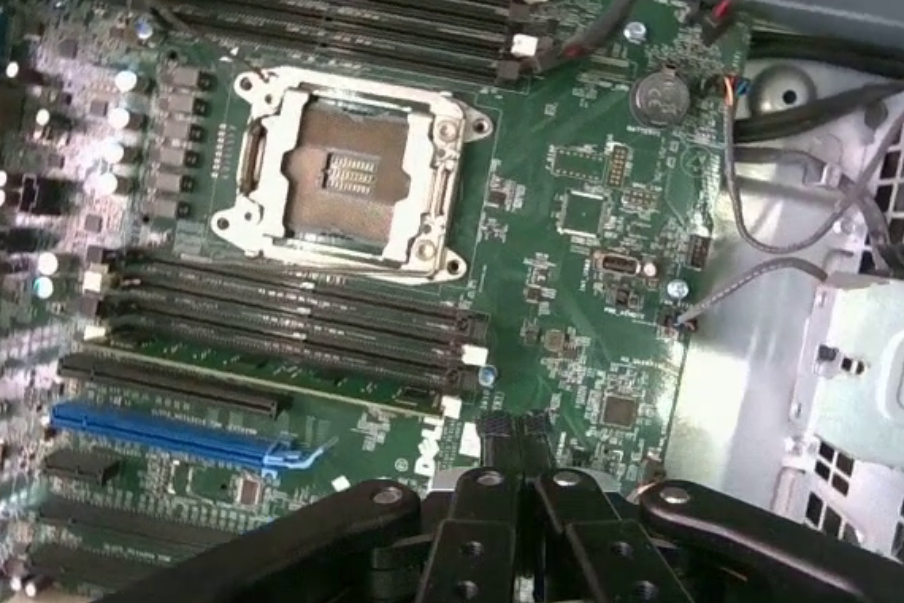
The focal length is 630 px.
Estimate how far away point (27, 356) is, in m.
0.256
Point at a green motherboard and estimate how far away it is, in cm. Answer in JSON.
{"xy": [122, 27], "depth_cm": 24.8}
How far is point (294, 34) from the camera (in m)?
0.242
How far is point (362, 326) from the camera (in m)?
0.246
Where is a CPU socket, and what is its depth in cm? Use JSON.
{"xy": [348, 167], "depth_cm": 24.6}
